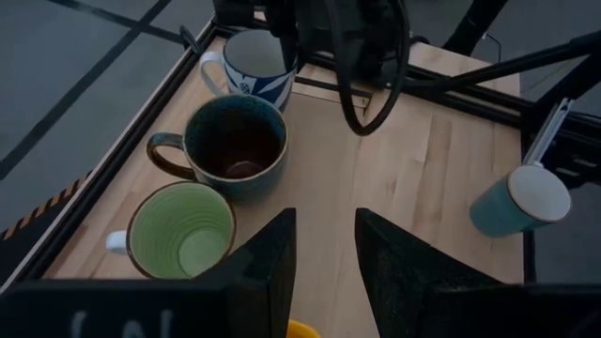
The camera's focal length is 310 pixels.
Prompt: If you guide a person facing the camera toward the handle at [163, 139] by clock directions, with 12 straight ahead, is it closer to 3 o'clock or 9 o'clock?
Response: 3 o'clock

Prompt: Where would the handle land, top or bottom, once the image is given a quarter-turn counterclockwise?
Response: bottom

